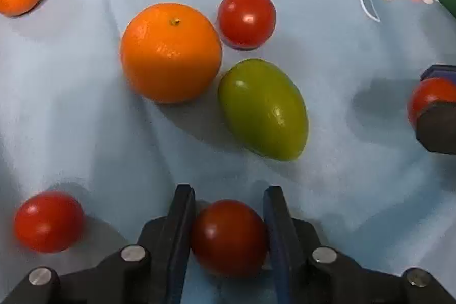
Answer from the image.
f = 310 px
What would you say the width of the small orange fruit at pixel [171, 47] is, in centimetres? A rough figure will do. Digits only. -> 4
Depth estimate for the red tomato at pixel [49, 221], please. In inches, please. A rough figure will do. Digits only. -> 4
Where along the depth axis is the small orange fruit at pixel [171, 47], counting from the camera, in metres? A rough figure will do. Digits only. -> 0.12
